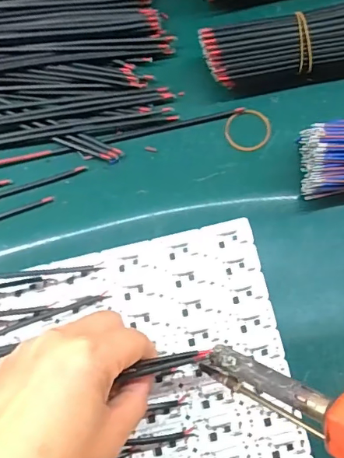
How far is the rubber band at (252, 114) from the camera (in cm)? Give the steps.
Edge pixels: (224, 130), (272, 130)
Physical size ≈ 3.5 cm
Size in pixels = 272 - 224 = 48 px
Focal length ≈ 480 px
Depth = focal length × physical size / size in pixels = 480 × 3.5 / 48 = 35.0 cm
